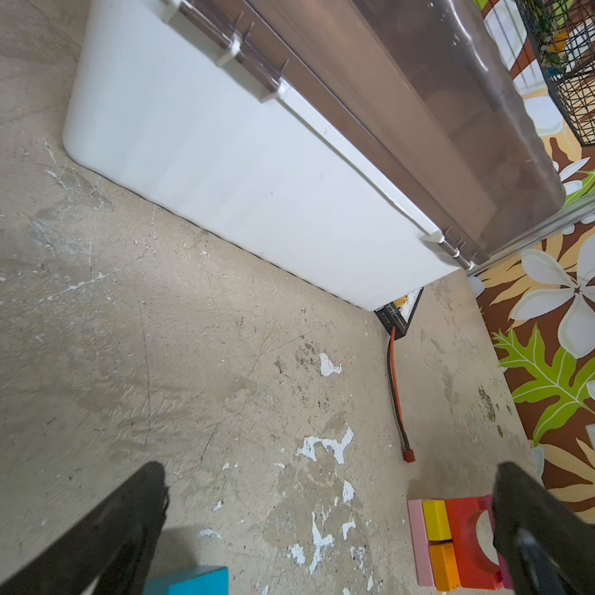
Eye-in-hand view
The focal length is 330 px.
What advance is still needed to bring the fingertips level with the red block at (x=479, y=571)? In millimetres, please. 86 mm
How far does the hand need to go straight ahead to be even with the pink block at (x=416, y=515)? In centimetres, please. 12.6 cm
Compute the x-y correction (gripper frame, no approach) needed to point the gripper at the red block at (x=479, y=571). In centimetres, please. right by 12.3 cm; down by 22.3 cm
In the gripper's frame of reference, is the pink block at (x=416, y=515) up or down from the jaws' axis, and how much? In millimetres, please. down by 219 mm
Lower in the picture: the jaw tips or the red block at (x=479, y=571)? the red block at (x=479, y=571)
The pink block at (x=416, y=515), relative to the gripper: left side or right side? right
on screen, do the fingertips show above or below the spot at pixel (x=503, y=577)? above
